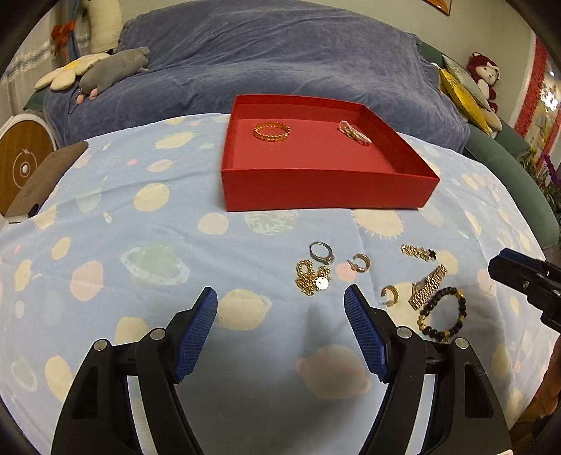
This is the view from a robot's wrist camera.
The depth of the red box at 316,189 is 19.6 centimetres.
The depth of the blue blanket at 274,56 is 80.7 centimetres.
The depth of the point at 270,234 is 19.3 centimetres.
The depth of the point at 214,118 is 34.2 centimetres.
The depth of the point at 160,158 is 25.4 centimetres.
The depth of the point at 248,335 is 13.7 centimetres.
